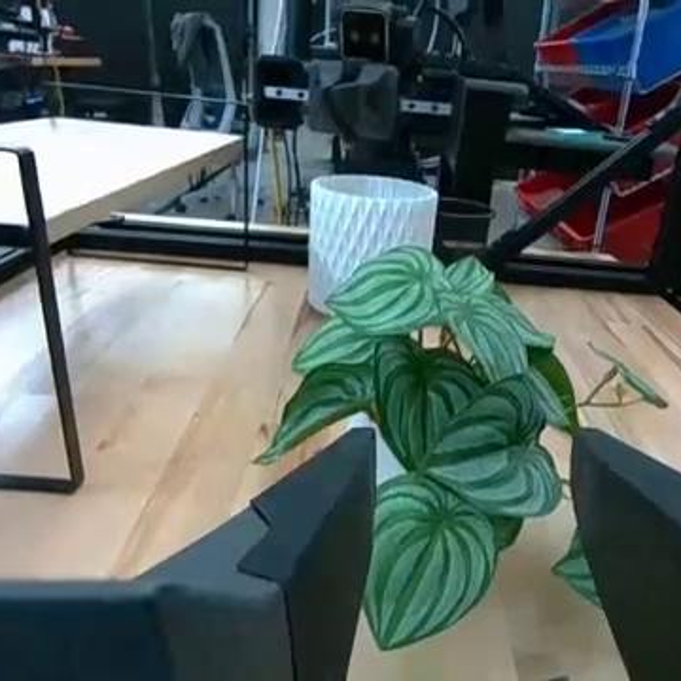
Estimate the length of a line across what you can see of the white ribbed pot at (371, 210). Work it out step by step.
Real span ≈ 12.6 cm
Edge pixels: (309, 244), (432, 244)
Apparent span = 432 − 309 = 123 px
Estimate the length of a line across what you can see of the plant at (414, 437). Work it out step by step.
Real span ≈ 13.1 cm
Edge pixels: (315, 332), (512, 542)
Apparent span = √((512 − 315)² + (542 − 332)²) = 288 px
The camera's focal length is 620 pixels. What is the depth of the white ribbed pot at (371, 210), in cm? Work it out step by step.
Distance from the camera = focal length × real span ÷ apparent span = 620 × 12.6 ÷ 123 = 63.5 cm
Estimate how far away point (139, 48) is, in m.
3.046
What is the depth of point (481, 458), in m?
0.257
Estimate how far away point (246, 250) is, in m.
0.781
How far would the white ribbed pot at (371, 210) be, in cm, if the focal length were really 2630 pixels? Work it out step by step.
Distance from the camera = focal length × real span ÷ apparent span = 2630 × 12.6 ÷ 123 = 269.4 cm
